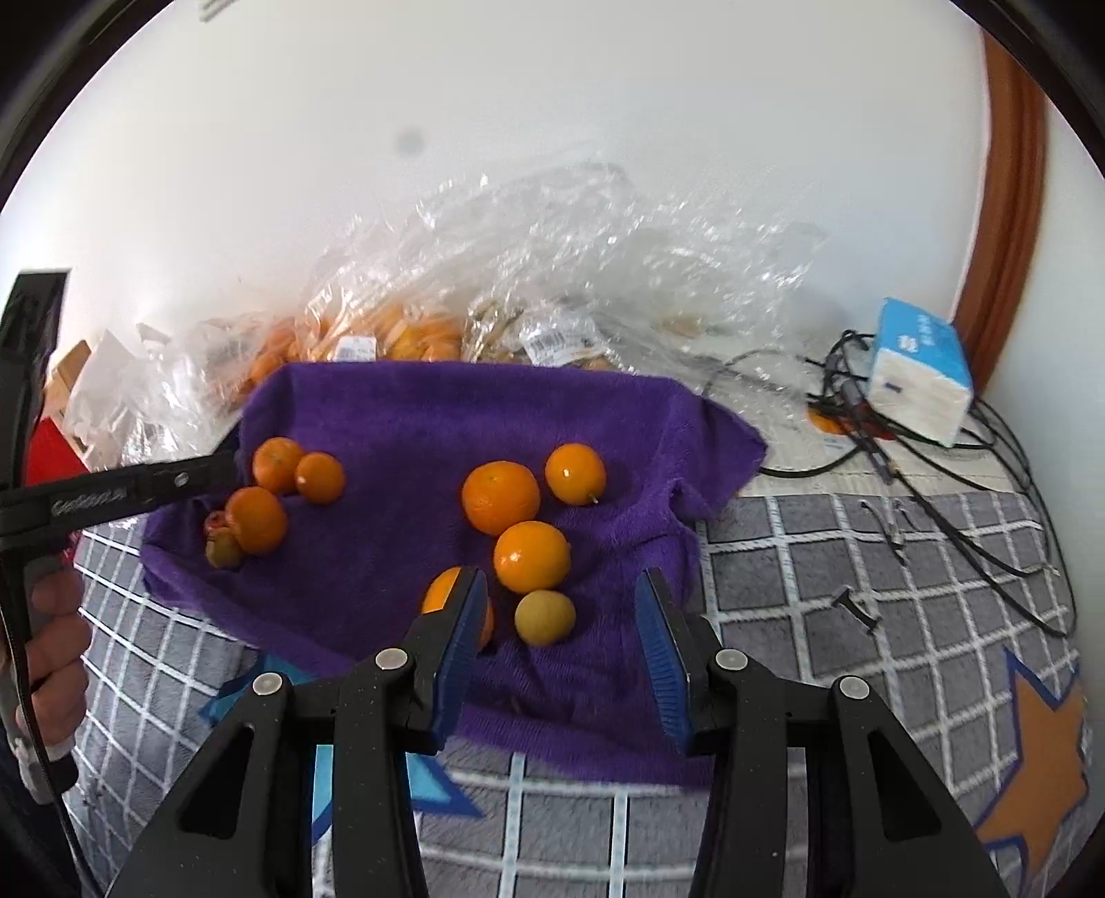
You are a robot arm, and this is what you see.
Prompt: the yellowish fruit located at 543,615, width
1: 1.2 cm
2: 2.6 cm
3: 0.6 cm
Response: 2

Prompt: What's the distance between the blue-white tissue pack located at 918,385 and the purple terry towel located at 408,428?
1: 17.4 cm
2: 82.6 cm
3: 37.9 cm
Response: 3

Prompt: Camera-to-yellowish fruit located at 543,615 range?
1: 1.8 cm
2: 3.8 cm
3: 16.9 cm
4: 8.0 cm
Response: 3

